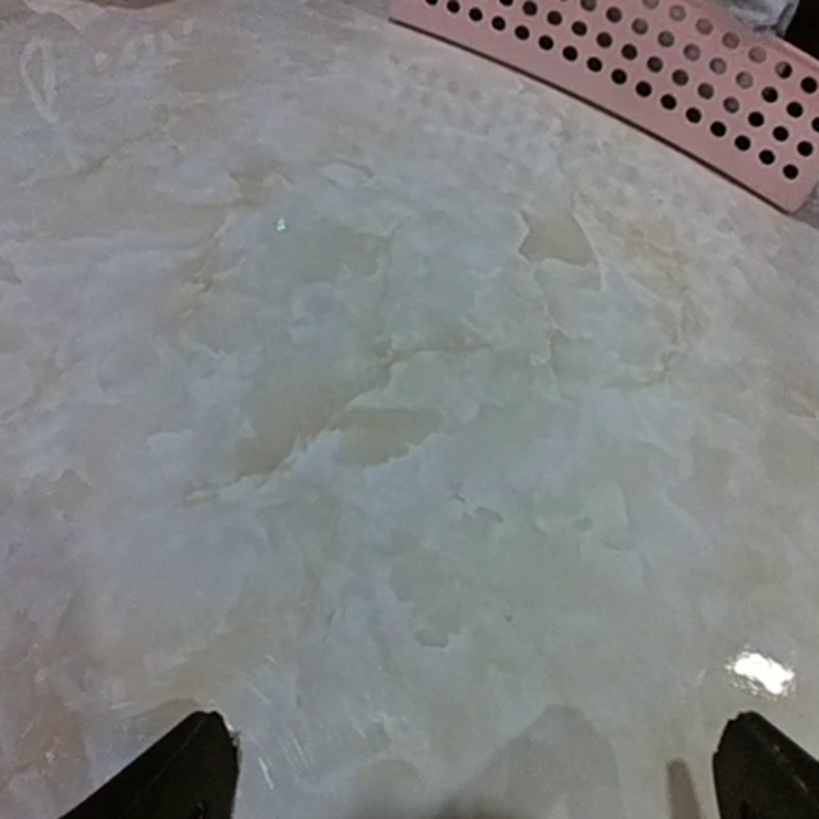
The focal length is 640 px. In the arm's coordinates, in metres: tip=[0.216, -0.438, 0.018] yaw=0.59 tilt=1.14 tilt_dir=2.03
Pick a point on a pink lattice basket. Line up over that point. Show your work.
Pink lattice basket: at (647, 52)
Spot straight below the gripper: (447, 774)
Error right in the image ≈ 0.082 m
Error up in the image ≈ 0.312 m
Image right, in the arm's axes = (cos(yaw), sin(yaw)) = (cos(0.59), sin(0.59)) = (0.831, 0.556)
Image up, in the arm's axes = (-sin(yaw), cos(yaw)) = (-0.556, 0.831)
Move = error right × image right + error up × image up = 0.082 × (0.831, 0.556) + 0.312 × (-0.556, 0.831) = (-0.105, 0.305) m
New position = tip + move = (0.216, -0.438) + (-0.105, 0.305) = (0.111, -0.133) m
Length of the move = √((-0.105)² + 0.305²) = 0.323 m
Lined up before moving (within 0.02 m)? 0.323 ≥ 0.02, so no
